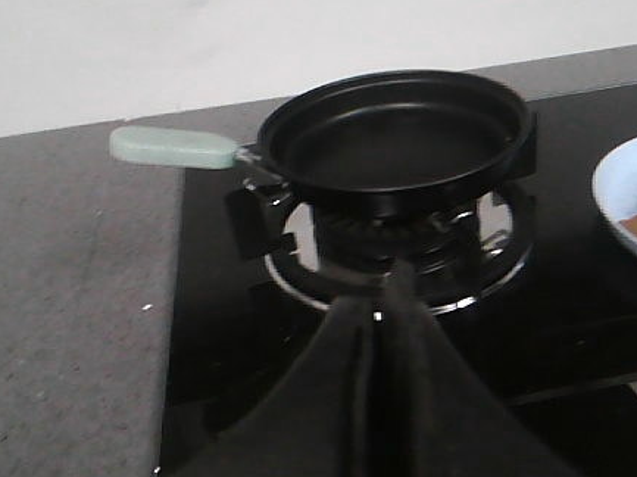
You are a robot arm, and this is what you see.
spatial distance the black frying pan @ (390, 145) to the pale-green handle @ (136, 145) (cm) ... 17.0
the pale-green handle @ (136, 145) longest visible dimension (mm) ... 64
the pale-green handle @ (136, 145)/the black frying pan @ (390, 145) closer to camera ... pale-green handle
